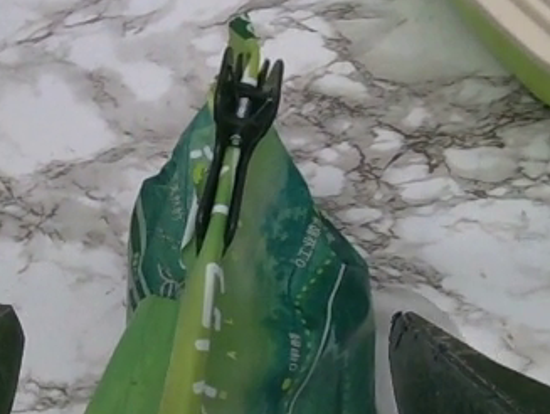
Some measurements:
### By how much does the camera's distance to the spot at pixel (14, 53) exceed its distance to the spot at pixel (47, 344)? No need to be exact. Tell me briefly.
About 10 centimeters further away.

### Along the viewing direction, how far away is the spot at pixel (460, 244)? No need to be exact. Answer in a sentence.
The spot at pixel (460, 244) sits about 38 centimeters away.

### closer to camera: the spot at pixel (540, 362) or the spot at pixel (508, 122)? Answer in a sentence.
The spot at pixel (540, 362) is closest.

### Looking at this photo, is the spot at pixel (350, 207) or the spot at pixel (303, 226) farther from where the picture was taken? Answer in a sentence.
The spot at pixel (350, 207) is more distant.

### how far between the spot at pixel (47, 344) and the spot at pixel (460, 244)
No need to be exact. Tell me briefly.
Approximately 26 centimeters.

